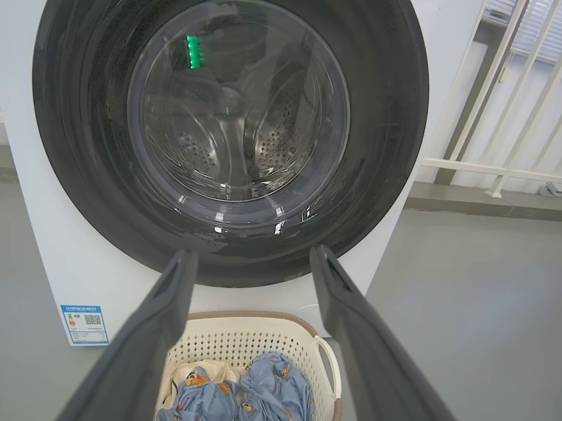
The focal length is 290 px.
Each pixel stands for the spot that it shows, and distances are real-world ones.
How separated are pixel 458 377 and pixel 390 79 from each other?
0.66 metres

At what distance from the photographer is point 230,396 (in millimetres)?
475

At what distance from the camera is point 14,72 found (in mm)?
292

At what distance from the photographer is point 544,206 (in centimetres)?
161.1

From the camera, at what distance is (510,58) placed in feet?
4.14

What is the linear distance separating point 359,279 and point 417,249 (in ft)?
2.14

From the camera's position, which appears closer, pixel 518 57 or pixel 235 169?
pixel 235 169

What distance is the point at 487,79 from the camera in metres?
1.33

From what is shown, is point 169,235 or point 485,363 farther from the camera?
point 485,363

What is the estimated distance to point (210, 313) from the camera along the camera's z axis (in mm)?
514

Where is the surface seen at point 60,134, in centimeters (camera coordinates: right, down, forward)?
(-25.9, -9.0, 31.3)

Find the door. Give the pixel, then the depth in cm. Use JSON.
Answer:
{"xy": [81, 147], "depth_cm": 32.8}

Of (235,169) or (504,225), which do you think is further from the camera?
(504,225)

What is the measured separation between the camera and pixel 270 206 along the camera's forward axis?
47.9 cm

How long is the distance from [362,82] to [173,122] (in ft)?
0.84

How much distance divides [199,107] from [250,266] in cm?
24.9

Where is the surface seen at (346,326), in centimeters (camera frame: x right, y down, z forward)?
(1.7, 3.1, 7.9)

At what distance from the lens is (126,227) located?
0.39m
